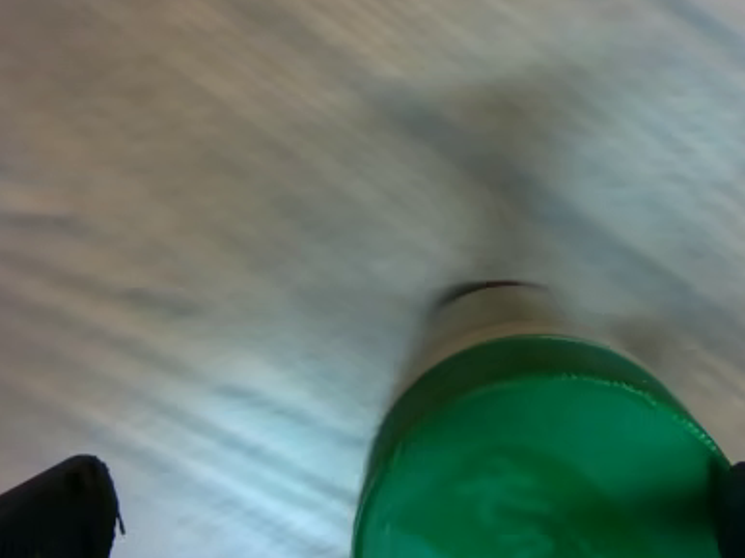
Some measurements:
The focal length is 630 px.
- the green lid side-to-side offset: 2 centimeters to the right
